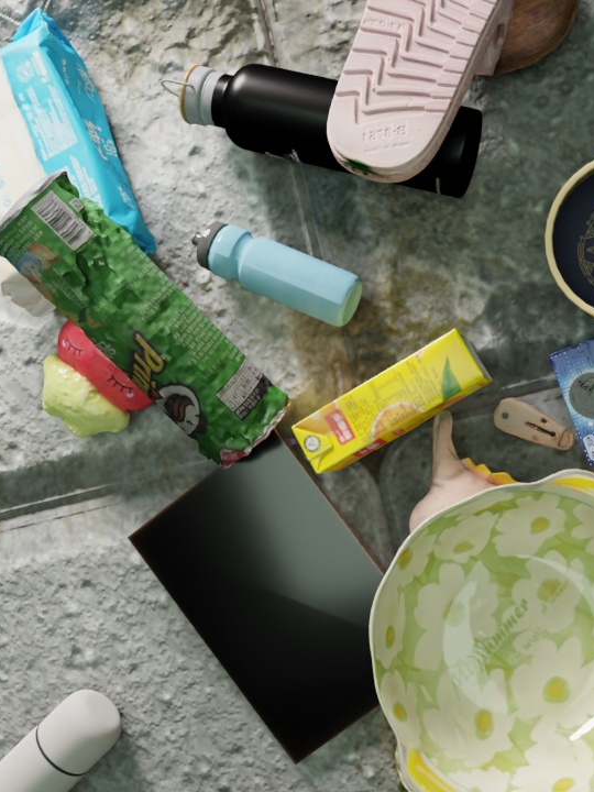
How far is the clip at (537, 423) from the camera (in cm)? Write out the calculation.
Opposite edges: (494, 409), (575, 439)
Physical size parallel to the image plane: about 5.9 cm
Size in pixels = sqrt((575 - 494)^2 + (439 - 409)^2) = 86 px
Focal length: about 1010 px
Distance = focal length * physical size / size in pixels = 1010 * 5.9 / 86 = 69.3 cm
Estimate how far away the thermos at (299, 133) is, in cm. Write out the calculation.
Opposite edges: (162, 85), (477, 155)
Physical size parallel to the image plane: about 22.9 cm
Size in pixels = sqrt((477 - 162)^2 + (155 - 85)^2) = 323 px
Distance = focal length * physical size / size in pixels = 1010 * 22.9 / 323 = 71.6 cm
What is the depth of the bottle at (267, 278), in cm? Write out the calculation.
Opposite edges: (193, 238), (358, 305)
Physical size parallel to the image plane: about 12.9 cm
Size in pixels = sqrt((358 - 193)^2 + (305 - 238)^2) = 178 px
Distance = focal length * physical size / size in pixels = 1010 * 12.9 / 178 = 73.2 cm
